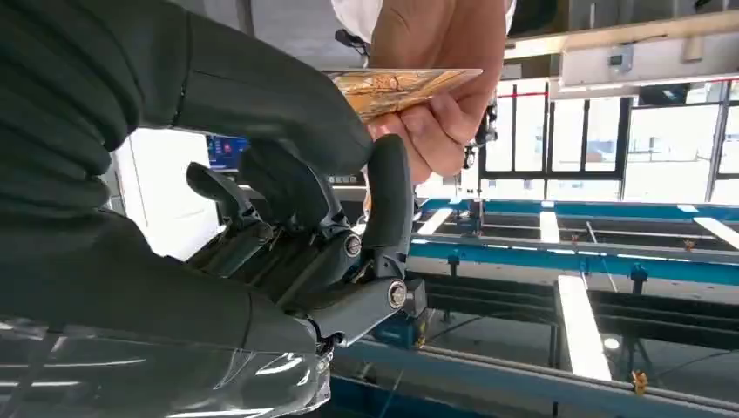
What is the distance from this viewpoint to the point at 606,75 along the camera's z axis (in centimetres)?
245.2

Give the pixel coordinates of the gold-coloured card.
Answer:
(402, 88)
